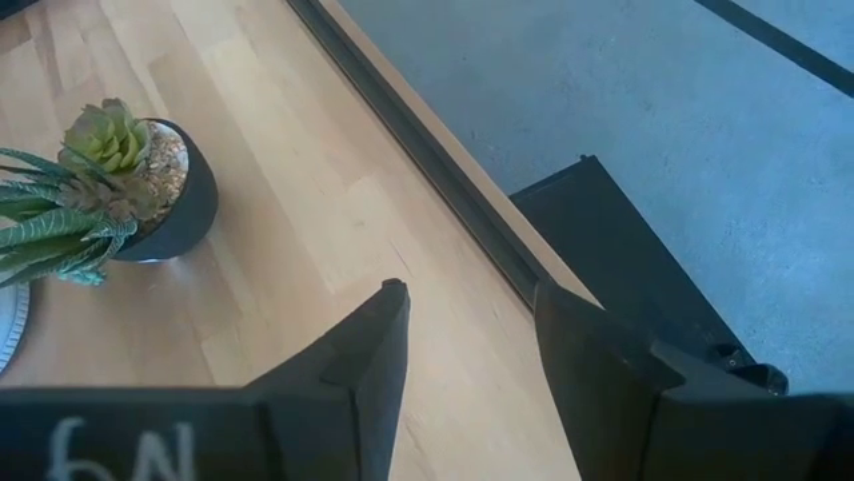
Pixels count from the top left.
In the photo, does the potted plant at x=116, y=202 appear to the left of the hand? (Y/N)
Y.
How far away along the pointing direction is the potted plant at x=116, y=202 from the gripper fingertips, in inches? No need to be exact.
Around 5 in.
